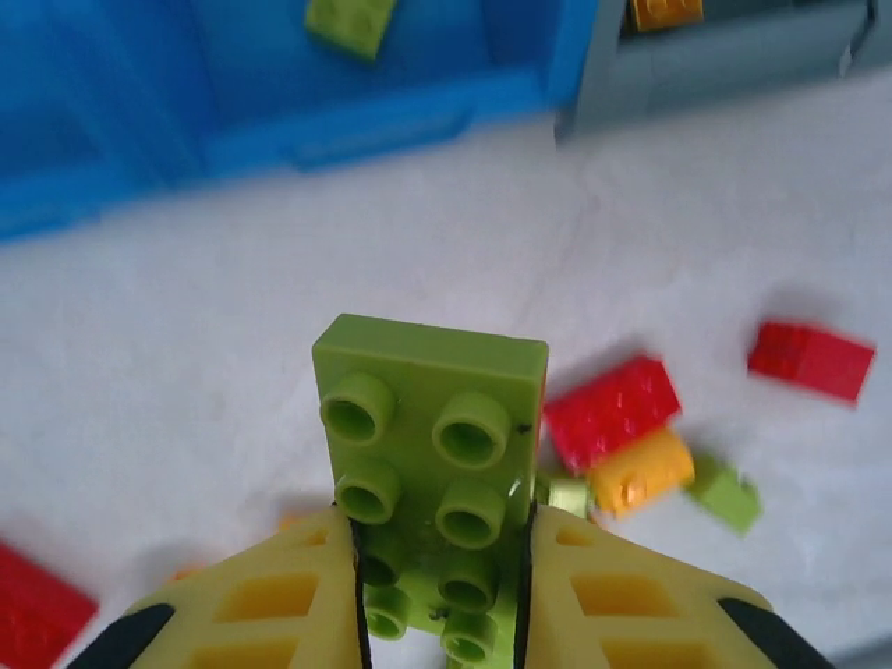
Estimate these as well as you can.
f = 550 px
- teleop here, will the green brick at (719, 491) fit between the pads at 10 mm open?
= no
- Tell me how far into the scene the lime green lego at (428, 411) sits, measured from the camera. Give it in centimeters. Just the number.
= 7.5
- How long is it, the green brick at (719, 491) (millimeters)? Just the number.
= 35
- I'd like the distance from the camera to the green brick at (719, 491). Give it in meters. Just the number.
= 0.261
